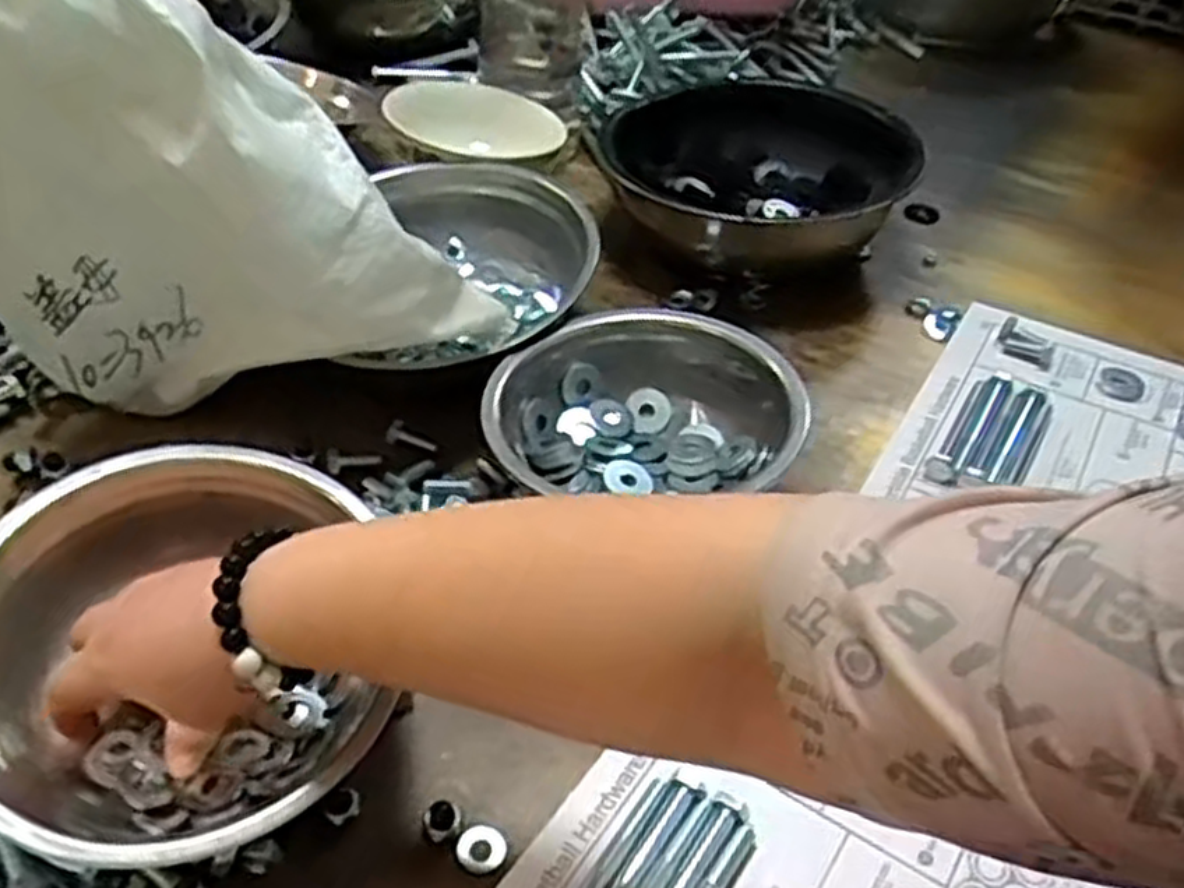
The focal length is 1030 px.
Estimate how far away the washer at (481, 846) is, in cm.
44.1
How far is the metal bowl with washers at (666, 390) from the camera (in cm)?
59.3
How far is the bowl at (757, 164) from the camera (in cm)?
80.6
